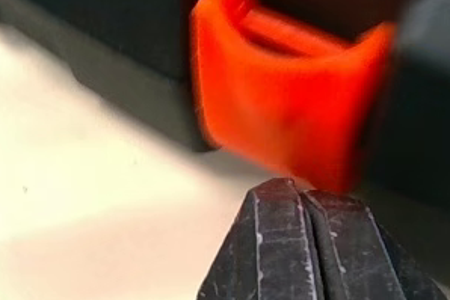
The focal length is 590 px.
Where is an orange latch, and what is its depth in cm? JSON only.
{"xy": [286, 91], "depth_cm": 9.1}
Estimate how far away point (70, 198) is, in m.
0.140
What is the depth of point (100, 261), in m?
0.131
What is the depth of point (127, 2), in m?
0.110
